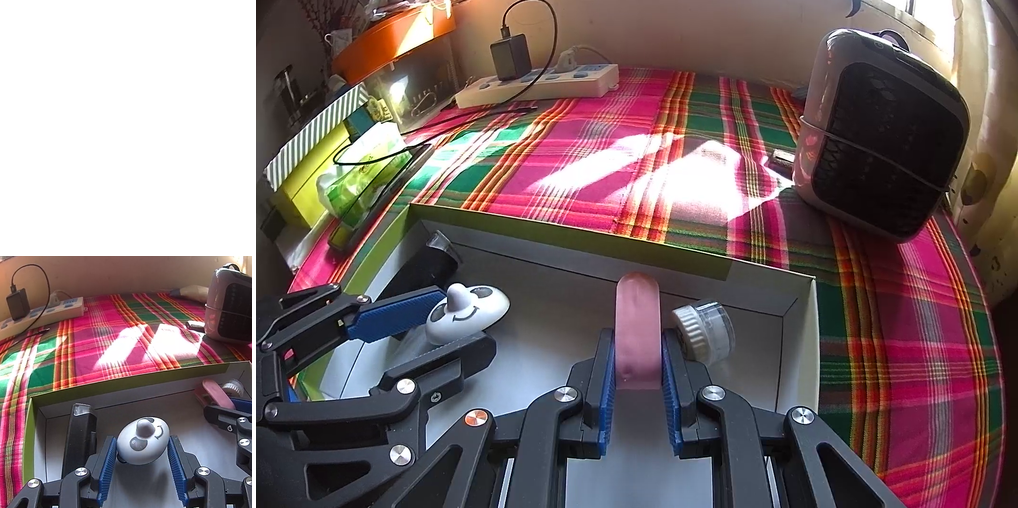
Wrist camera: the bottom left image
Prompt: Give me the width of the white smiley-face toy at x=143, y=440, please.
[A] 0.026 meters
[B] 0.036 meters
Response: [B] 0.036 meters

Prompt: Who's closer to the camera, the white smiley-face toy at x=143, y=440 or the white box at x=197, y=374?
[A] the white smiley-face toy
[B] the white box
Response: [A] the white smiley-face toy

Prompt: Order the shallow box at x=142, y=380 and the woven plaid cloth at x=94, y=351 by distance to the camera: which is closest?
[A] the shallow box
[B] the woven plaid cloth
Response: [A] the shallow box

